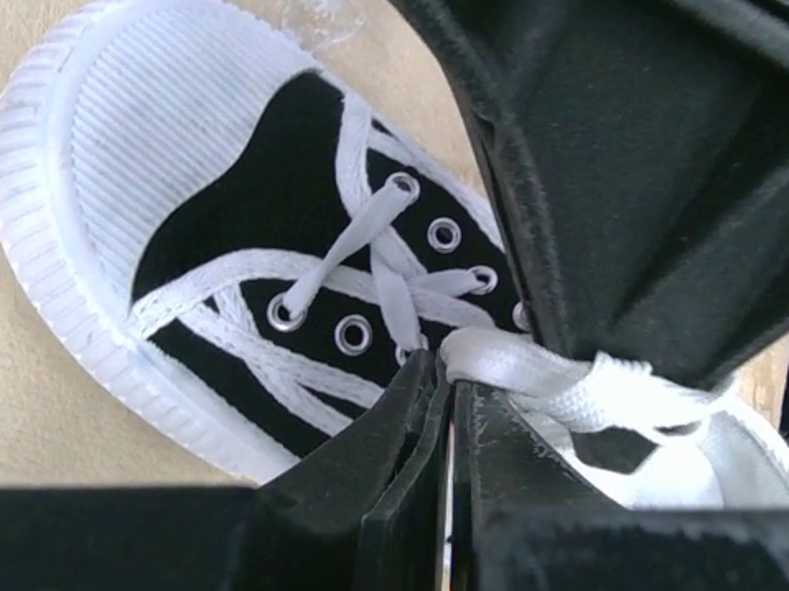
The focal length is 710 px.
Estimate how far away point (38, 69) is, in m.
0.150
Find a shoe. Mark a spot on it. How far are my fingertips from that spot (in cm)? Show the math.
Where the fingertips would meet: pixel (454, 365), depth: about 14.8 cm
Shoe: pixel (251, 247), depth: about 15.8 cm
Forward = object depth - fingertip depth = 15.8 - 14.8 = 1.0 cm
Right of the fingertips: about -4.6 cm
Down from the fingertips: about -2.4 cm
Distance = sqrt(forward^2 + right^2 + down^2) = sqrt(1.0^2 + (-4.6)^2 + (-2.4)^2) = 5.3 cm
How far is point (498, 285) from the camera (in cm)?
17.5
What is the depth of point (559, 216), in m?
0.099
